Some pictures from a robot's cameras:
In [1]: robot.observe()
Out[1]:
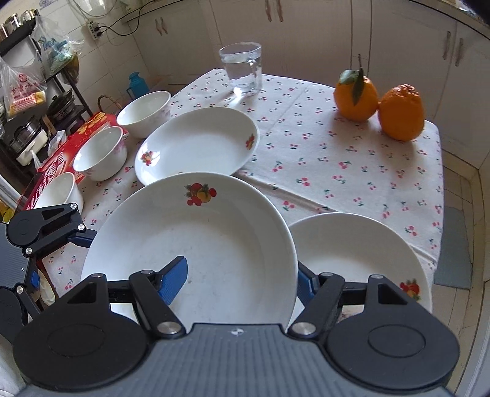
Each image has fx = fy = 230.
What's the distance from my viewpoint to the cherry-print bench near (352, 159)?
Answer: approx. 283 mm
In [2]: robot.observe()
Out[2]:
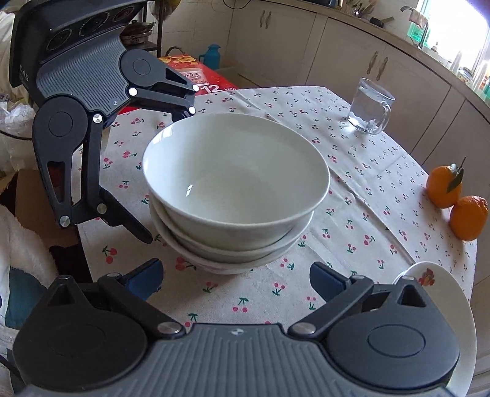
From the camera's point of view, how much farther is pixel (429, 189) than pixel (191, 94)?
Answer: approx. 117 mm
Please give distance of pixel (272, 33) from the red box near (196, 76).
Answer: approx. 1174 mm
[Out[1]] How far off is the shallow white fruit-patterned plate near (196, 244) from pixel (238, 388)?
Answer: approx. 136 mm
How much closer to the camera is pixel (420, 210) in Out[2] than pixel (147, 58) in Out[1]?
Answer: 1174 mm
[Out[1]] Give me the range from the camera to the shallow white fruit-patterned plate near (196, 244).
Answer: approx. 169 mm
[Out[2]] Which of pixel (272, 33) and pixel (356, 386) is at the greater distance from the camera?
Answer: pixel (272, 33)
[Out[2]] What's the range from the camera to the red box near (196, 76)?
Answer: approx. 467 mm
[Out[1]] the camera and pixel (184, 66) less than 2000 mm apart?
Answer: yes
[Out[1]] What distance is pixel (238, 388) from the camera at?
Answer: approx. 36 mm
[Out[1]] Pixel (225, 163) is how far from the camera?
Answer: approx. 316 mm
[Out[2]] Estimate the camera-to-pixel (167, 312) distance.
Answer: approx. 150 mm
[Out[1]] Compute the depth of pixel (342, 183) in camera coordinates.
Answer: approx. 265 mm
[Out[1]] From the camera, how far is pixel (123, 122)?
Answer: approx. 370 mm
